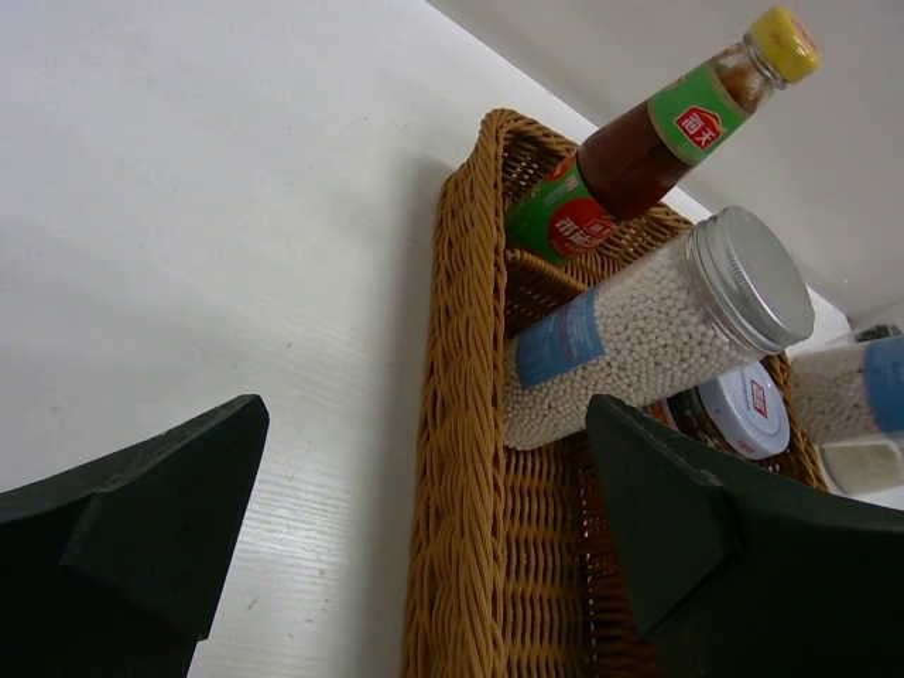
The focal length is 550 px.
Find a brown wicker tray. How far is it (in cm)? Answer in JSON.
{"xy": [516, 592], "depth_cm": 26.0}
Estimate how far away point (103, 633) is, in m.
0.081
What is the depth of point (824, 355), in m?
0.322
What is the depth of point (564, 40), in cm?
51.8
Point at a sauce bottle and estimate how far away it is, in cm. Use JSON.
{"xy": [632, 161], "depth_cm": 27.9}
